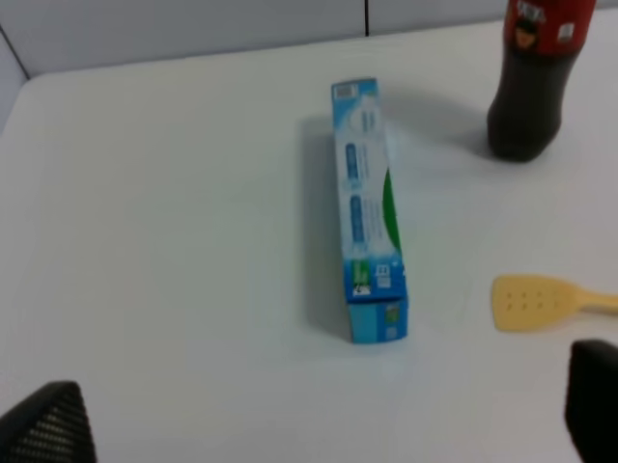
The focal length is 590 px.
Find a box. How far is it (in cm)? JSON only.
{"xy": [367, 254], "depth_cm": 41.9}
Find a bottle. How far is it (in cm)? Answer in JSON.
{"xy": [530, 77], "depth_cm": 47.4}
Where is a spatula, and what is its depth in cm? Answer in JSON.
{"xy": [547, 303], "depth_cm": 45.1}
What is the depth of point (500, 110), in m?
0.51
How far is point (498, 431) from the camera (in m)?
0.39
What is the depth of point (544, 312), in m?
0.45
